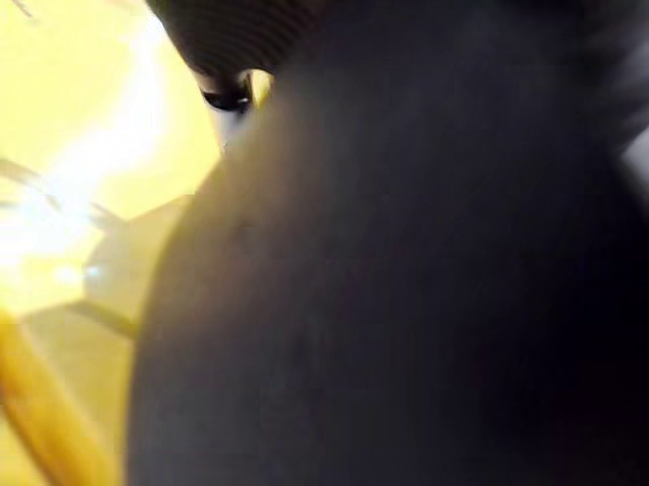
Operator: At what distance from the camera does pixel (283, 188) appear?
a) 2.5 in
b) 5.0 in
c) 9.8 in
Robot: a
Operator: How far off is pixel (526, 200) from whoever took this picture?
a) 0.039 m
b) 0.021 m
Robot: a
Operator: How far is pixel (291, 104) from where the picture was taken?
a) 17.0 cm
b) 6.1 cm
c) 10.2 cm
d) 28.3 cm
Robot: b
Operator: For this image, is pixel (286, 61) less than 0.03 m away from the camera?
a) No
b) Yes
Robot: a
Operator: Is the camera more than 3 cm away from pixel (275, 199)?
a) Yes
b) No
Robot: a
